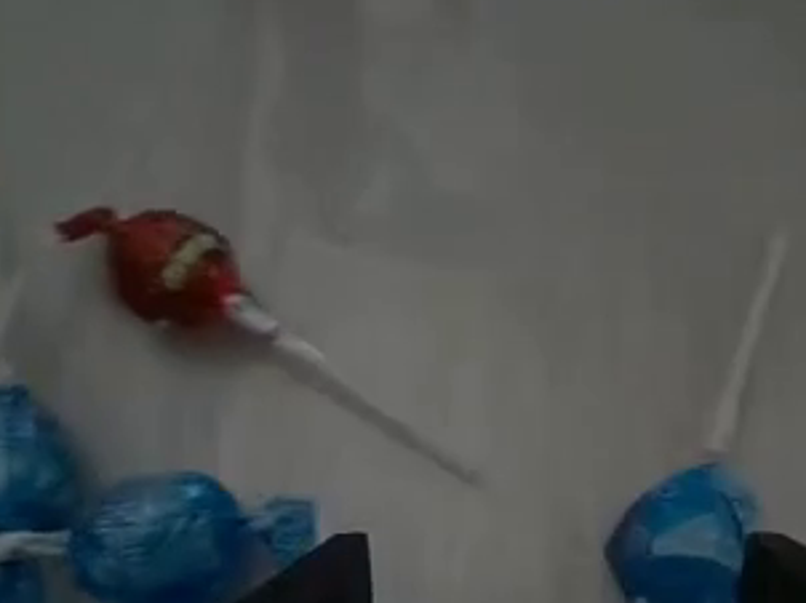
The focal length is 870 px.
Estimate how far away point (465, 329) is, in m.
0.16
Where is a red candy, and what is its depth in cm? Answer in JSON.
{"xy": [169, 252], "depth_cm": 15.4}
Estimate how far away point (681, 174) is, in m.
0.17
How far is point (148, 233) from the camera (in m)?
0.16
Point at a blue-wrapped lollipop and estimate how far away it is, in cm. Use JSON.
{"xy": [9, 468], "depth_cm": 13.7}
